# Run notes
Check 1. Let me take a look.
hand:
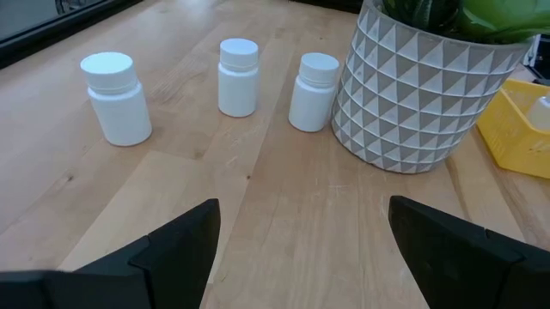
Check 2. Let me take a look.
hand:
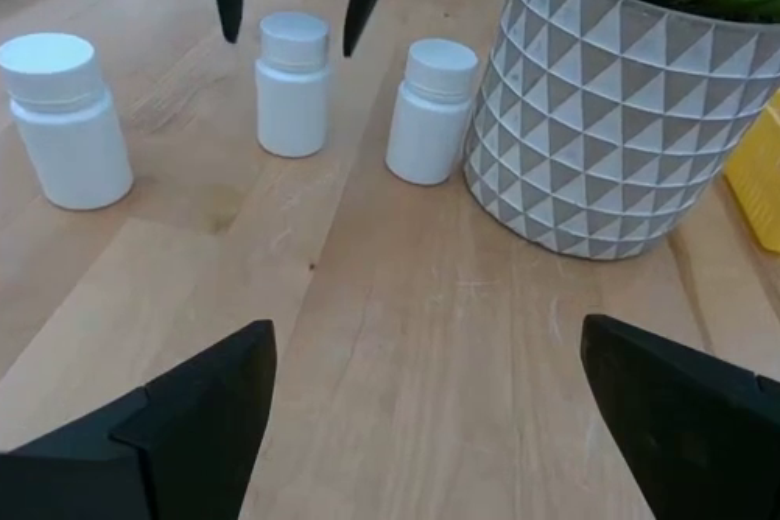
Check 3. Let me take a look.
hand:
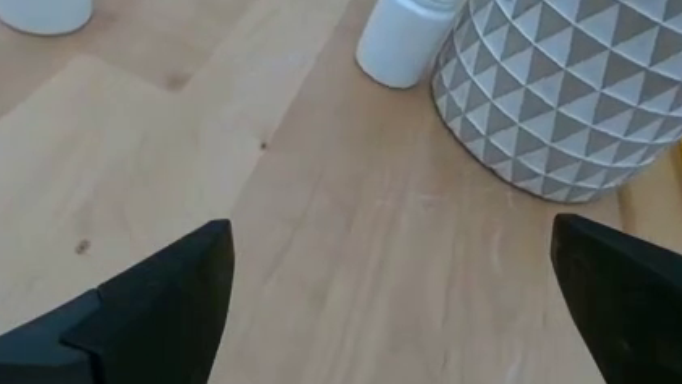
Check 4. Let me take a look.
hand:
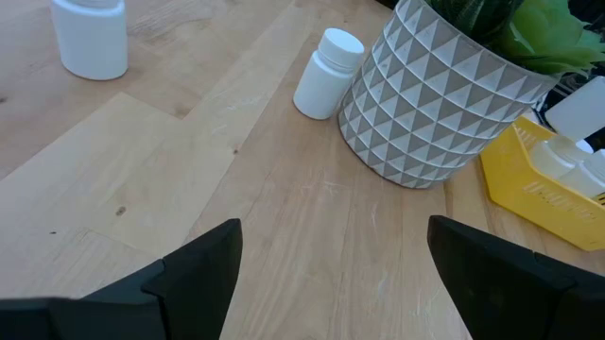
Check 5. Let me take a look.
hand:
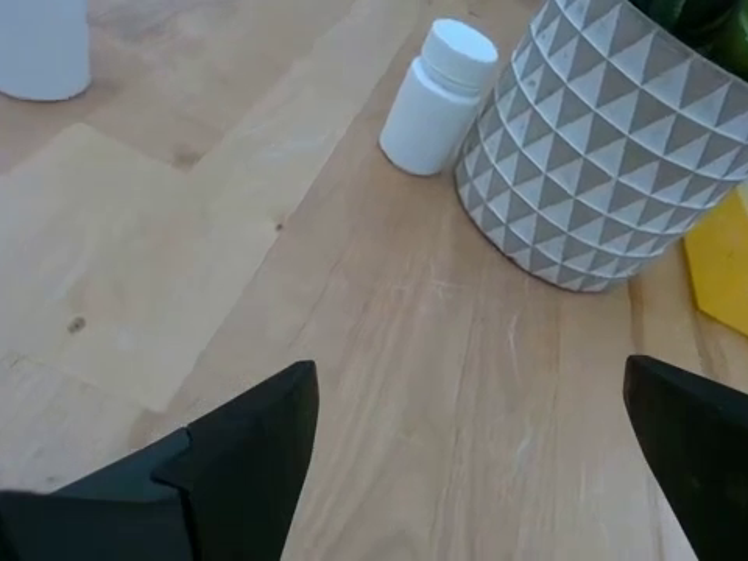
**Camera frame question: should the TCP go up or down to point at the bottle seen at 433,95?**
up

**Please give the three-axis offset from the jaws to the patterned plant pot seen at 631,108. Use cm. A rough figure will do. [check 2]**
right: 9 centimeters, up: 4 centimeters, forward: 11 centimeters

